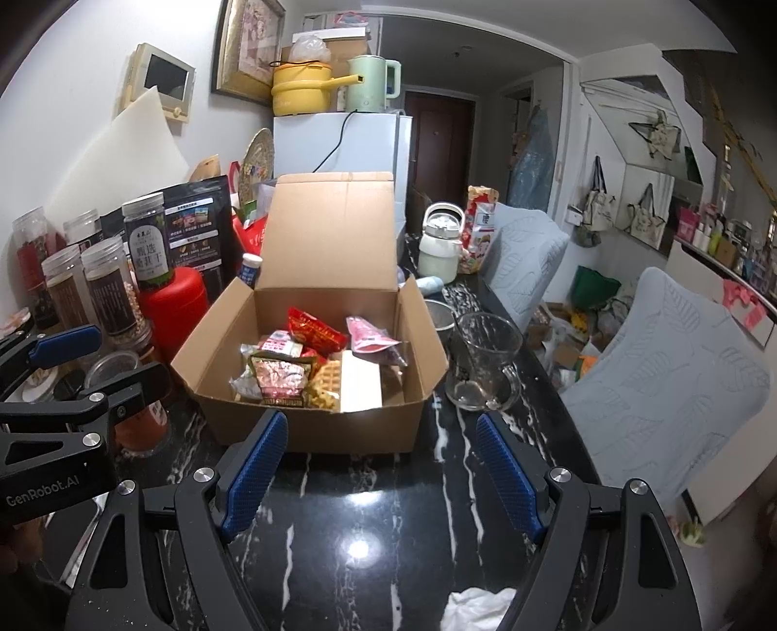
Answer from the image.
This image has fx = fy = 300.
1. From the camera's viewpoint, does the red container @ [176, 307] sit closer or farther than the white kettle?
Closer.
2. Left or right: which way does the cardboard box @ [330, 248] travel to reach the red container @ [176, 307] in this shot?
Left.
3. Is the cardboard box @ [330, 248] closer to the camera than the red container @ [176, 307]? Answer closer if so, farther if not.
Farther.
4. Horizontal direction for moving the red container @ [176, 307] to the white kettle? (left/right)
Right.
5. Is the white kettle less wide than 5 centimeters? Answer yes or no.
No.
